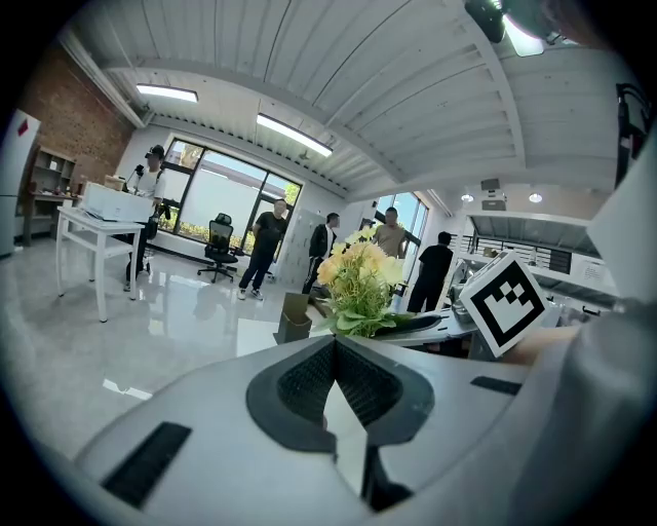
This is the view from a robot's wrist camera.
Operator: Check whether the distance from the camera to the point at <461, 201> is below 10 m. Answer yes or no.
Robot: Yes
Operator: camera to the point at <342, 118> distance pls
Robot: 1.66 m, roughly.
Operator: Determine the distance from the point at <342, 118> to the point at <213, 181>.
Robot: I get 3.00 m.
